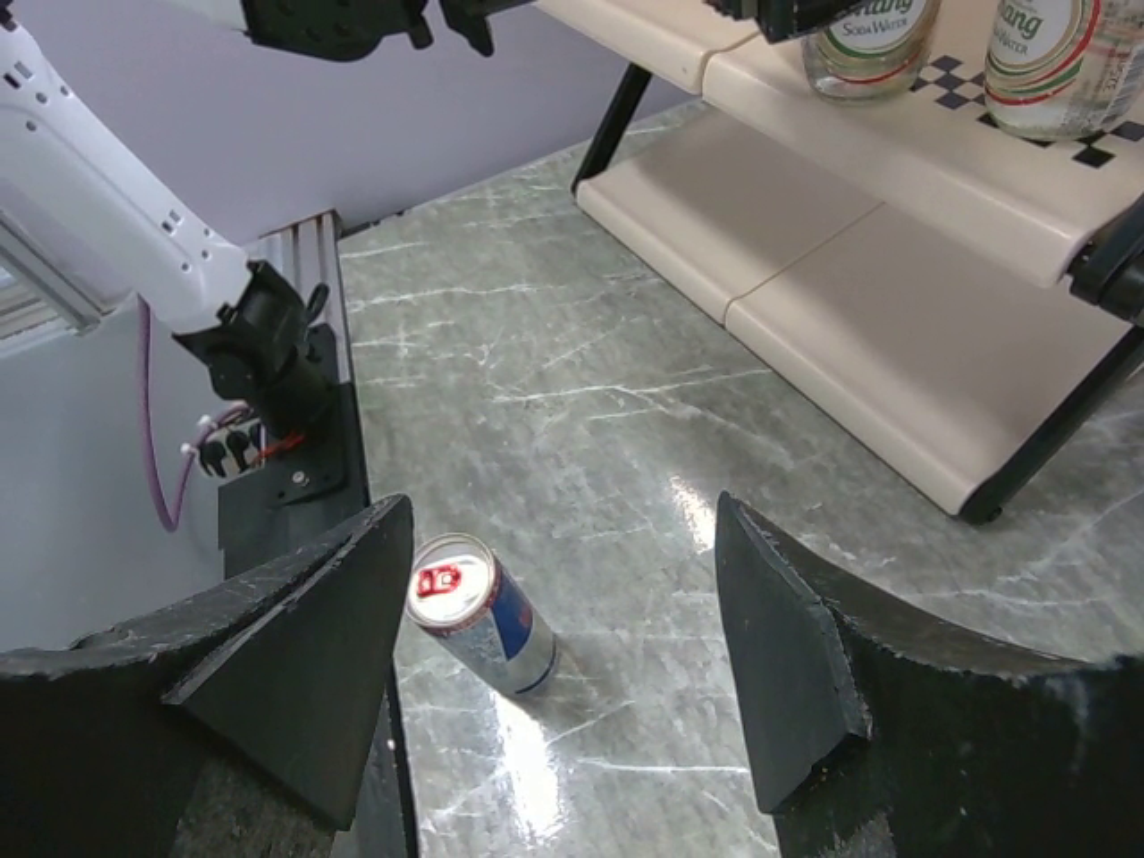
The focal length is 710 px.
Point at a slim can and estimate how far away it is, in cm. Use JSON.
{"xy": [462, 599], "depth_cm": 35.2}
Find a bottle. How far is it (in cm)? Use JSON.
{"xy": [871, 54], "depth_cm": 33.4}
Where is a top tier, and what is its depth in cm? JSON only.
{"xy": [1023, 204], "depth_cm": 29.3}
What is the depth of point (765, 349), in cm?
55.0
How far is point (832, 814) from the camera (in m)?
0.08
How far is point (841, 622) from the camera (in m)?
0.08
